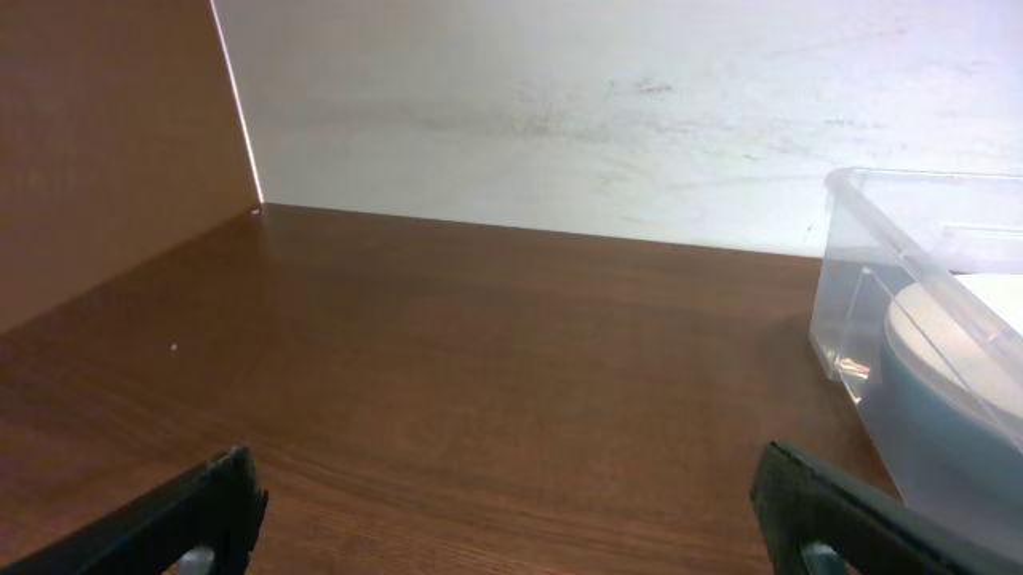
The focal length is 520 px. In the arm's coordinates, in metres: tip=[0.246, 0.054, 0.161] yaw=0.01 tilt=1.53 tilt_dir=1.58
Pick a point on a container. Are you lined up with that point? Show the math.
Container: at (918, 309)
Spot straight below the gripper: below the picture
Error right in the picture ≈ 0.212 m
Error up in the picture ≈ 0.163 m
Picture right, in the arm's axes = (cos(yaw), sin(yaw)) = (cos(0.01), sin(0.01)) = (1.000, 0.010)
Picture up, in the arm's axes = (-sin(yaw), cos(yaw)) = (-0.010, 1.000)
Move = error right * picture right + error up * picture up = 0.212 * (1.000, 0.010) + 0.163 * (-0.010, 1.000) = (0.210, 0.165) m
New position = tip + move = (0.246, 0.054) + (0.210, 0.165) = (0.456, 0.219) m
Length of the move = sqrt(0.210^2 + 0.165^2) = 0.267 m
Lined up (within 0.02 m)? 0.267 >= 0.02, so no
